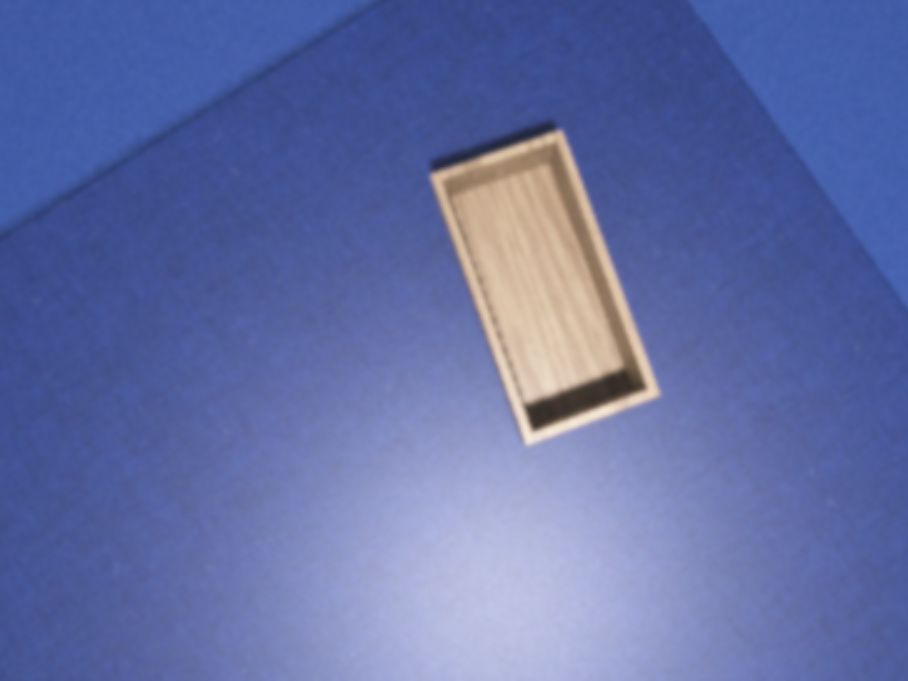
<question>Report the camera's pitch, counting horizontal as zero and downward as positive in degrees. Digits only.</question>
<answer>87</answer>
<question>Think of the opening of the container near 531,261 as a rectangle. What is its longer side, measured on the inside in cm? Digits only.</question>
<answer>14</answer>
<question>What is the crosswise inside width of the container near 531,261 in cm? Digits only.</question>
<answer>7</answer>
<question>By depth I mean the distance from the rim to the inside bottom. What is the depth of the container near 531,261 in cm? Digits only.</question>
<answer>6</answer>
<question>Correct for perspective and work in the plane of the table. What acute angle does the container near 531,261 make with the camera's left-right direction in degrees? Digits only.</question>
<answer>70</answer>
